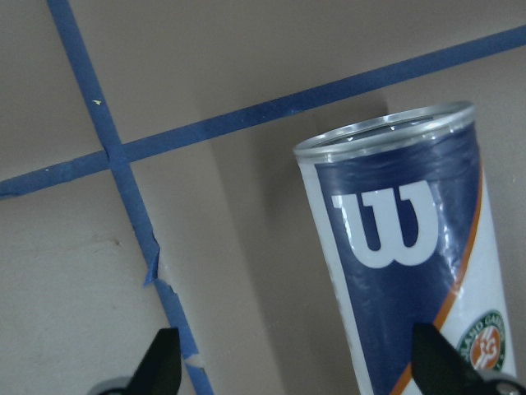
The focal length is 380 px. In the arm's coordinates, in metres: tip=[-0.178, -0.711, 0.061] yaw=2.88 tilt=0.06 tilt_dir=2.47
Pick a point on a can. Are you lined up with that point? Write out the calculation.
Can: at (411, 262)
Going straight down, the gripper lands at: (280, 288)
Gap right in the image ≈ 0.045 m
Gap up in the image ≈ 0.035 m
Image right, in the arm's axes = (cos(yaw), sin(yaw)) = (cos(2.88), sin(2.88)) = (-0.966, 0.259)
Image up, in the arm's axes = (-sin(yaw), cos(yaw)) = (-0.259, -0.966)
Move = gap right × image right + gap up × image up = 0.045 × (-0.966, 0.259) + 0.035 × (-0.259, -0.966) = (-0.053, -0.022) m
New position = tip + move = (-0.178, -0.711) + (-0.053, -0.022) = (-0.231, -0.733) m
Length of the move = √((-0.053)² + (-0.022)²) = 0.057 m
Lined up (within 0.02 m)? 0.057 ≥ 0.02, so no
